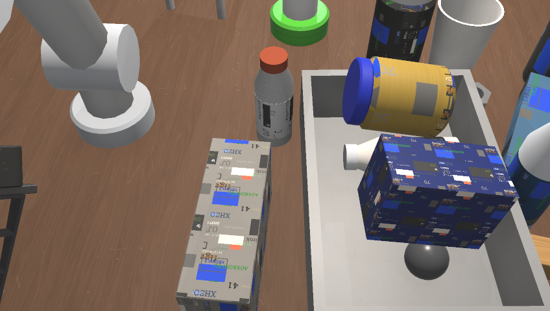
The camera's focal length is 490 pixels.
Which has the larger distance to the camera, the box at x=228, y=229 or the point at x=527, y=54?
point at x=527, y=54

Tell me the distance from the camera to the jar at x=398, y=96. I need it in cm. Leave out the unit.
50.7

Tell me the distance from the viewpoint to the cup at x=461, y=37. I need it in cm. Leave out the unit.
60.2

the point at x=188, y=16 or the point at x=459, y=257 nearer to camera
point at x=459, y=257

